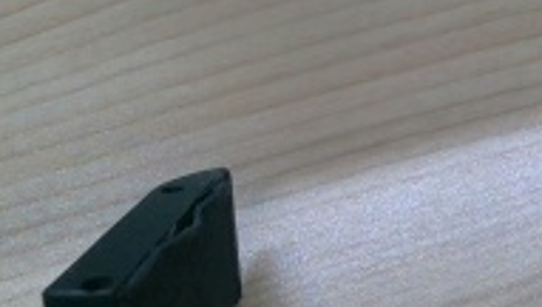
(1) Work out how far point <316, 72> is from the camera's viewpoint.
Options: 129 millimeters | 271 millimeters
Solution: 129 millimeters
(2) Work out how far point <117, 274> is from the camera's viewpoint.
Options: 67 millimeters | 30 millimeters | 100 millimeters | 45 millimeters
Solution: 67 millimeters
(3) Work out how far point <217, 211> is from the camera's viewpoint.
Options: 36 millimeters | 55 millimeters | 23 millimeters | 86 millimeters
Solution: 86 millimeters
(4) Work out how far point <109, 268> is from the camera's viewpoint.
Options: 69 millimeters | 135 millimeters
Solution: 69 millimeters
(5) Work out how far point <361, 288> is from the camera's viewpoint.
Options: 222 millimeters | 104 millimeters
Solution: 104 millimeters
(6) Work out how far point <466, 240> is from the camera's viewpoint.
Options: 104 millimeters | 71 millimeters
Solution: 104 millimeters
